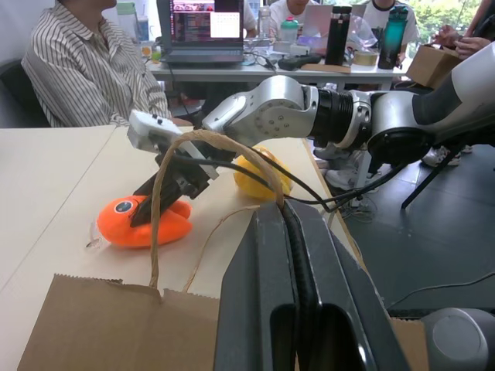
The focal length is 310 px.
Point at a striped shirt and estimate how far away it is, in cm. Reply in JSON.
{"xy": [90, 83], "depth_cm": 82.3}
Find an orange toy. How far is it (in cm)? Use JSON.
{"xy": [114, 218], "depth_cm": 36.1}
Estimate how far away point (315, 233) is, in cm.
7.2
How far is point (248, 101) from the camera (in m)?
0.367
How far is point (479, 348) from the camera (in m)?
0.333
